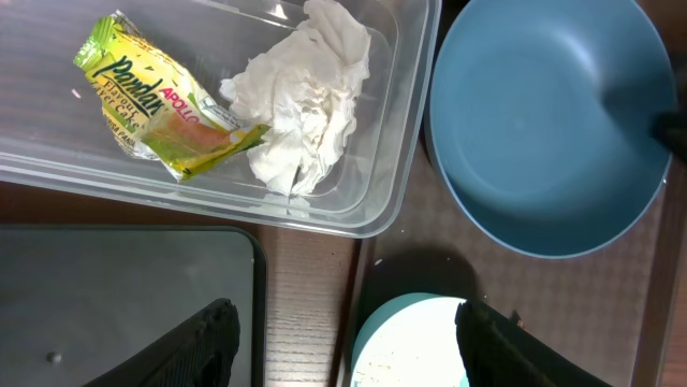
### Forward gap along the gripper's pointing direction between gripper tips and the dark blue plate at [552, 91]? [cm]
23 cm.

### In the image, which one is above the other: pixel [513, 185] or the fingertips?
Pixel [513, 185].

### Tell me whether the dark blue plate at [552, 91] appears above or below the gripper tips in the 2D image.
Above.

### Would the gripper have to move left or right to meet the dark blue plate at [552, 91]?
Right.

